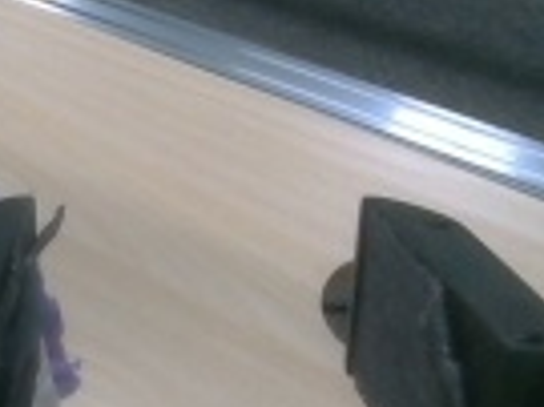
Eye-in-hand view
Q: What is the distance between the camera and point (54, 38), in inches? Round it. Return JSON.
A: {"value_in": 18}
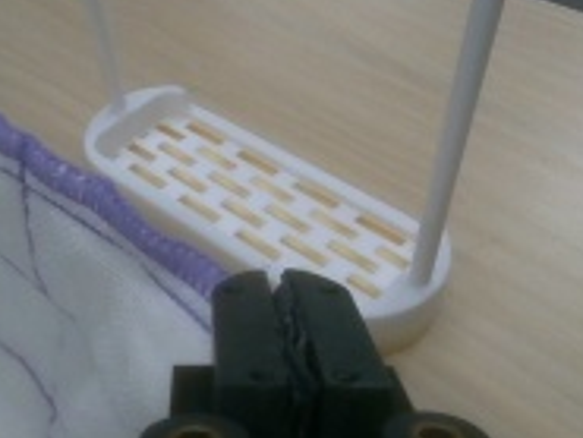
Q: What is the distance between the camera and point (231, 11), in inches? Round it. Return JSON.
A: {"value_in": 16}
